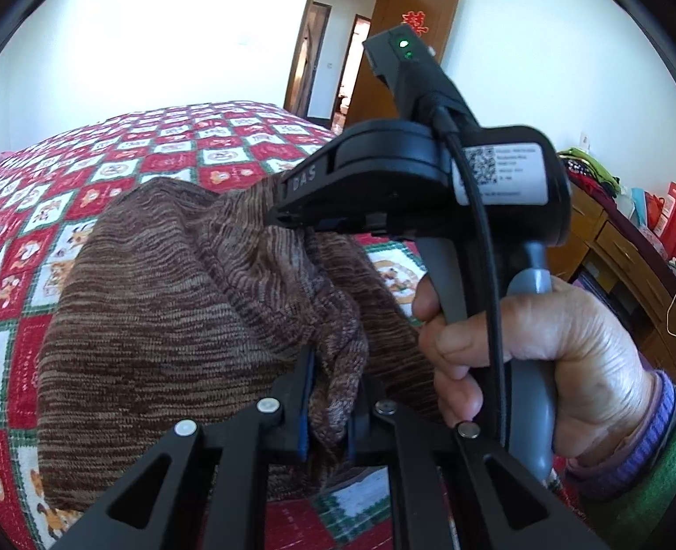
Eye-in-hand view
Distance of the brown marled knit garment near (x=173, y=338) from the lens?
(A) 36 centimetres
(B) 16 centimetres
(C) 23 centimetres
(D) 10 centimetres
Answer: (D) 10 centimetres
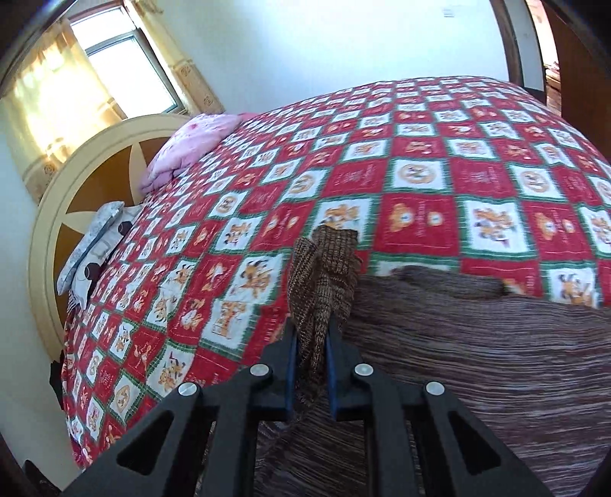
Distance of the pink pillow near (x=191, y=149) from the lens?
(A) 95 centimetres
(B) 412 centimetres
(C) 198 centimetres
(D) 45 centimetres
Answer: (A) 95 centimetres
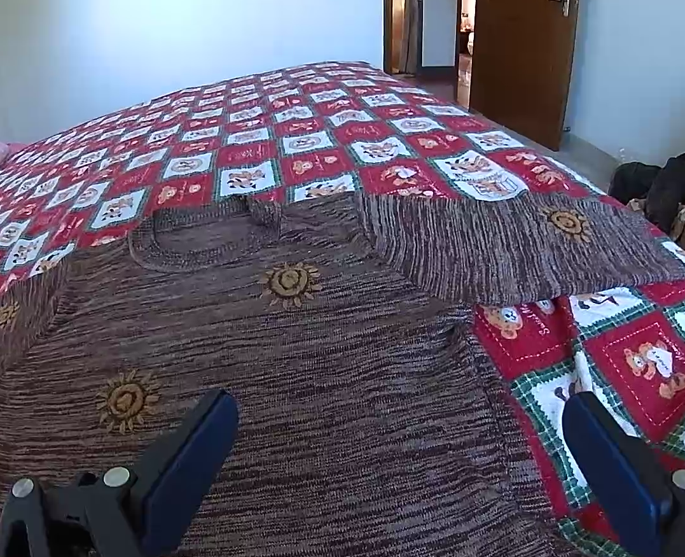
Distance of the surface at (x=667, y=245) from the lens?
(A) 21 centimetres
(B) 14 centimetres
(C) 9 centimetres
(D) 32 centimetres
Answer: (D) 32 centimetres
